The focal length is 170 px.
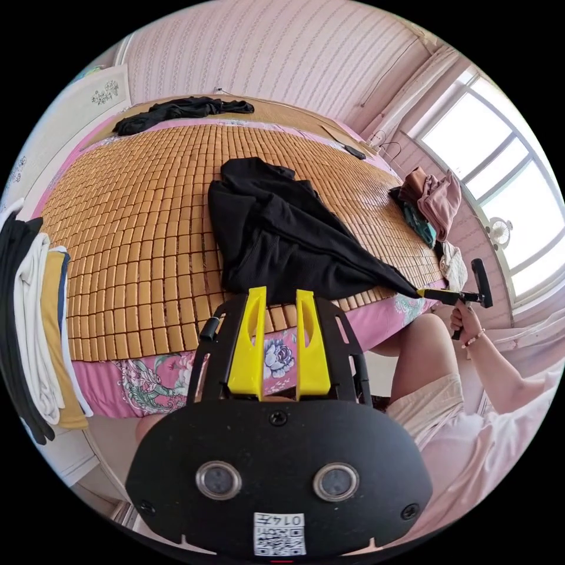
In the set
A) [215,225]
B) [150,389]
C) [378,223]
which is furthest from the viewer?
[378,223]

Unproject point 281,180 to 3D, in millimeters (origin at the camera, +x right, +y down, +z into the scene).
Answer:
(-5, -282, 381)

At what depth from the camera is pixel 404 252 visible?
0.56m

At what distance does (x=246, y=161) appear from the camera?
15.27 inches

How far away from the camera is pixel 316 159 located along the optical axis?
61.0 centimetres

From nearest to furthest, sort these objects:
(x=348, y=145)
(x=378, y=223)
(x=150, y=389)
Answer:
(x=150, y=389) < (x=378, y=223) < (x=348, y=145)

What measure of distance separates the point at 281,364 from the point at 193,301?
0.607 ft

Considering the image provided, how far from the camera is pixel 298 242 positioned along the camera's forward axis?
0.34m

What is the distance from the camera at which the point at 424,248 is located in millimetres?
681

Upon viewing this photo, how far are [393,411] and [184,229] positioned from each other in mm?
628

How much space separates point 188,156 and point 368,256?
612 mm

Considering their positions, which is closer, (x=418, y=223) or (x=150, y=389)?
(x=150, y=389)

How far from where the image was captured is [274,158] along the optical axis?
499mm

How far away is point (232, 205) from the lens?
0.31 m

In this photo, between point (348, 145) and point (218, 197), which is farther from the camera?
point (348, 145)

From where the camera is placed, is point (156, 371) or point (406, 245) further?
point (406, 245)

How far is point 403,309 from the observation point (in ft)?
1.46

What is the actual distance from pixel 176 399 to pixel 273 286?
26.1 centimetres

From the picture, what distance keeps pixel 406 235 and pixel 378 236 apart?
0.917 feet

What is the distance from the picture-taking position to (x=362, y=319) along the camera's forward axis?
1.199 feet

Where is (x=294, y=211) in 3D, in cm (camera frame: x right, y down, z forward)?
(2.5, -17.1, 34.8)

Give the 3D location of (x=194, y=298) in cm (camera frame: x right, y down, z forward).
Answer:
(-15.0, 1.7, 25.6)

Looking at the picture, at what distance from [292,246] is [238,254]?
0.363 feet
